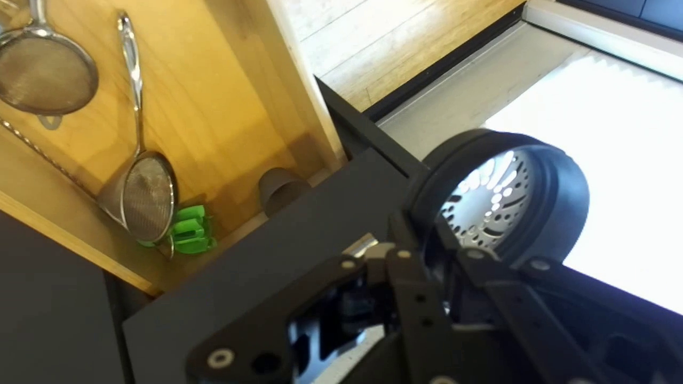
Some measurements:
Input: Find the distance between the spot at pixel (x=300, y=269) and the camera. Use centimetres.
Output: 37.3
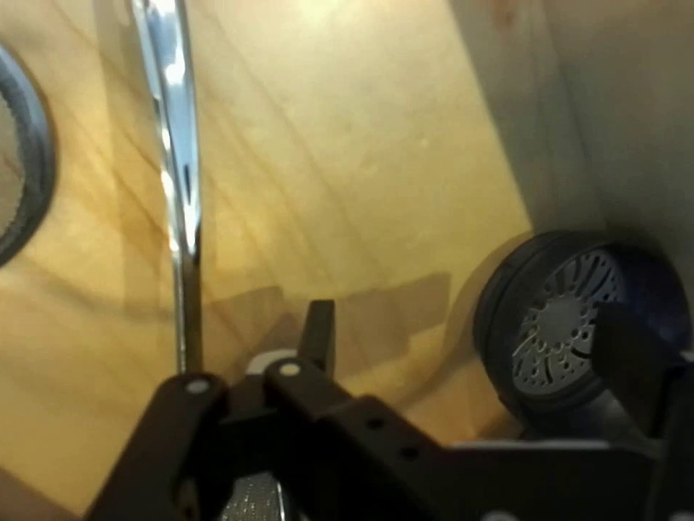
Input: Find the distance between the spot at pixel (x=534, y=446) and the camera. Use centimetres.
Output: 9.5
